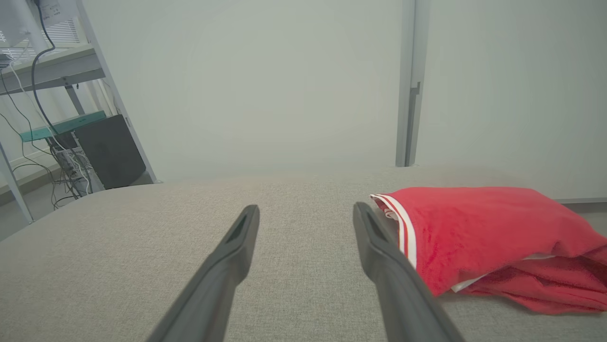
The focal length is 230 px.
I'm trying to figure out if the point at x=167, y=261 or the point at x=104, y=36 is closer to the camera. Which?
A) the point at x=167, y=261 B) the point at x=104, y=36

A) the point at x=167, y=261

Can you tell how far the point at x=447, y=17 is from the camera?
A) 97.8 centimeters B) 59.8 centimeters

B) 59.8 centimeters

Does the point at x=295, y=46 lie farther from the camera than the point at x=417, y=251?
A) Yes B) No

A) Yes

